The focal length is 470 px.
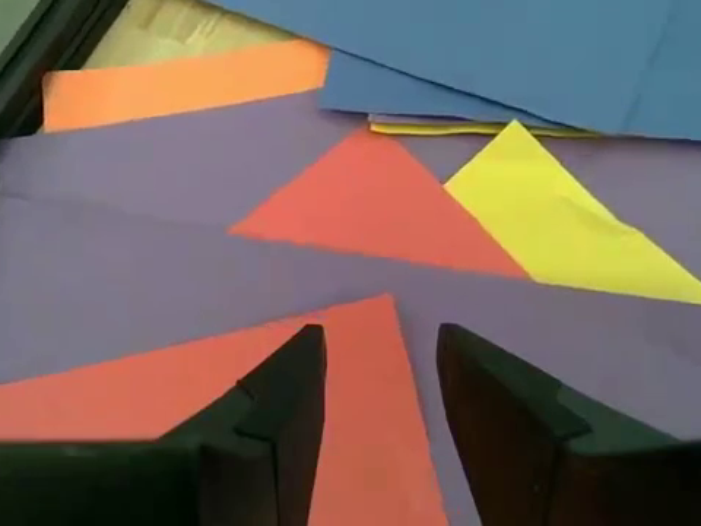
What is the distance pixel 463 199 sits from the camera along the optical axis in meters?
0.189

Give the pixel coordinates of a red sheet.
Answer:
(165,417)

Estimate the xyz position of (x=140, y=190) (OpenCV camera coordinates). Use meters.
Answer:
(-0.092, -0.032, 0.207)

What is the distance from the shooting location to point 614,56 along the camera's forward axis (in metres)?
0.197

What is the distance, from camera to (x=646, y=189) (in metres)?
0.182

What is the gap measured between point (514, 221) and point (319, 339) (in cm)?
11.8

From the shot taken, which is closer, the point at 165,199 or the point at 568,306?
the point at 568,306

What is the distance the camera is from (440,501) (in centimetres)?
15.7

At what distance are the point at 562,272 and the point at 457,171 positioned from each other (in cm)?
5.7

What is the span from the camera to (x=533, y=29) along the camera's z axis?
8.05 inches

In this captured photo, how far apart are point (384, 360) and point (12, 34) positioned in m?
0.241

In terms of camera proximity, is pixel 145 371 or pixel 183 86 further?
pixel 183 86

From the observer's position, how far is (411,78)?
0.674 ft

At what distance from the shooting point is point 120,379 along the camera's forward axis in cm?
18.1

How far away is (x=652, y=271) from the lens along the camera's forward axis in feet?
0.564

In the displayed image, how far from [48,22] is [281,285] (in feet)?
0.565

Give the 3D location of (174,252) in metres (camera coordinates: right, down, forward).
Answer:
(-0.073, -0.004, 0.195)
